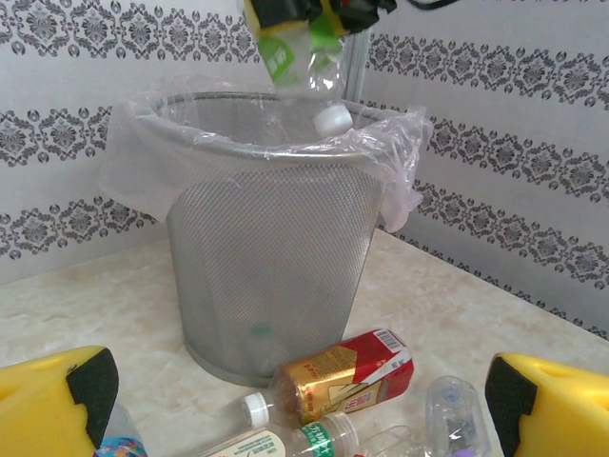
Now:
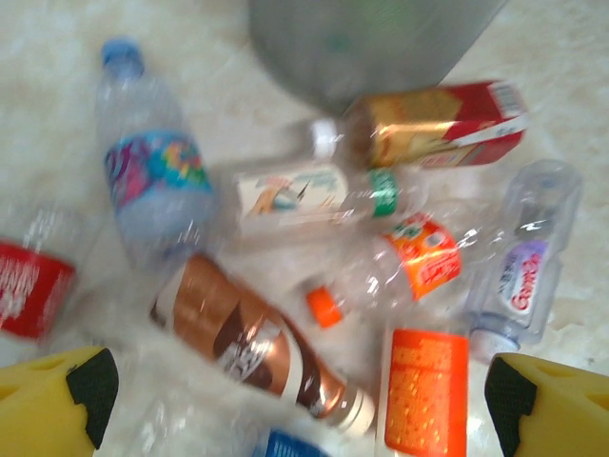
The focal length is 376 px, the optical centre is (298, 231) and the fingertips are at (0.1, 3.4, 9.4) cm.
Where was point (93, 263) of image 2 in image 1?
out of view
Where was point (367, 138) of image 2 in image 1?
[293, 399]
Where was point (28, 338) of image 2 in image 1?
out of view
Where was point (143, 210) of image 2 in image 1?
out of view
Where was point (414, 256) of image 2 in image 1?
out of view
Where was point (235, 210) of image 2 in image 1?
out of view
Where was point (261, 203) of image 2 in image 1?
out of view
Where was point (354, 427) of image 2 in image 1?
out of view
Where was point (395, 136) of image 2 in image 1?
[314, 391]
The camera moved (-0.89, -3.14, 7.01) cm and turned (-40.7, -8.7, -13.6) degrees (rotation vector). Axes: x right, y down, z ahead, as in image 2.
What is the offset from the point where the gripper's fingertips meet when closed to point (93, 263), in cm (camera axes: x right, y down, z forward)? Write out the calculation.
Same point in image 1: out of view, so can't triangulate
Depth by eye ≈ 28.7 cm
Right of the camera ≈ -15.8 cm
Down from the camera ≈ 2.4 cm
Offset = (right, down, depth) - fingertips = (-15.8, 2.4, 28.7) - (0.1, 3.4, 9.4) = (-15.9, -1.0, 19.3) cm
If I closed now, would that point be between the fingertips? no
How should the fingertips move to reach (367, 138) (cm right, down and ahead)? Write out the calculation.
Same point in image 1: (293, 399)
Lens distortion: small
Corrected for the turn = (293, 399) rotated by (40.7, 8.7, 13.6) degrees = (345, 122)
Shift in x = 345 - 367 = -22 px
Pixels from centre = 345 - 298 = 47 px
Depth = (focal length * move right - pixels from centre * move ahead) / shift = (376 * (-0.89) - 47 * 7.01) / (-22) = (-334.64 - 329.47) / (-22) = -664.11 / (-22) = 30.2 cm
Right of the camera = (x - centre x) * depth / focal length = (367 - 298) * 30.2 / 376 = 5.5 cm
Down from the camera = (y - centre y) * depth / focal length = (138 - 231) * 30.2 / 376 = -7.5 cm
Offset = (right, down, depth) - fingertips = (5.5, -7.5, 30.2) - (0.1, 3.4, 9.4) = (5.4, -10.9, 20.8) cm
If I closed now, would that point be between the fingertips? no
